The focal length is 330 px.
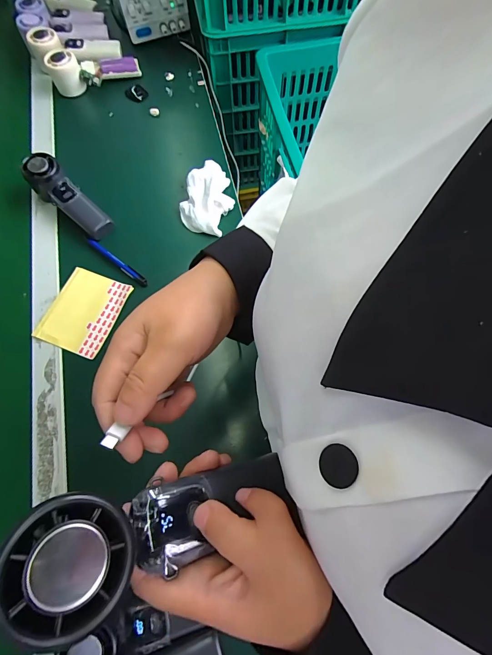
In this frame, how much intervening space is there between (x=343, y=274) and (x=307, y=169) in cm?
6.3

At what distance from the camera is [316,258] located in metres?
0.164

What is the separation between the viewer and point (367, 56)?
15.1 centimetres

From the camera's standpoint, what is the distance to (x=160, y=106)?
632 mm

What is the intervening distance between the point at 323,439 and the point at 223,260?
0.139 metres

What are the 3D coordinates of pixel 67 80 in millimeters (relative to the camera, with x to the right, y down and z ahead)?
(-334, -465, 623)

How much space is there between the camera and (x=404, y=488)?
13.1cm

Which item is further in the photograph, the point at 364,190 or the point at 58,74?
the point at 58,74

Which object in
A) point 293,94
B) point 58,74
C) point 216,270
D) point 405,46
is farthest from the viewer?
point 293,94

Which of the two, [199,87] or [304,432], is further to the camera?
[199,87]

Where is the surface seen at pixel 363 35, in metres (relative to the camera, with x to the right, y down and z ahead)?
(0.053, -0.132, 0.149)

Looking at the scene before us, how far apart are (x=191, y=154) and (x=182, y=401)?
0.526 meters

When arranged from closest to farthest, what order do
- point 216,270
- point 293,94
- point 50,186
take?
1. point 216,270
2. point 50,186
3. point 293,94

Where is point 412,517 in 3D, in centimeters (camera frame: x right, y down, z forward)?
(6.3, 7.2, 12.6)

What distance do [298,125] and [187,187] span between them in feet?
1.261

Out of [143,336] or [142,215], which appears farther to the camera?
[142,215]

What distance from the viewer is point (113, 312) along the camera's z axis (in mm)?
486

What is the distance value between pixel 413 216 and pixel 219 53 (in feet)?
2.321

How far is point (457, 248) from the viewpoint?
0.123 meters

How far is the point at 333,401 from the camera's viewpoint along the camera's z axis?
15.5 cm

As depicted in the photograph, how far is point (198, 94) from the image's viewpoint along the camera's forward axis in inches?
25.38

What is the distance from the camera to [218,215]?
0.531m
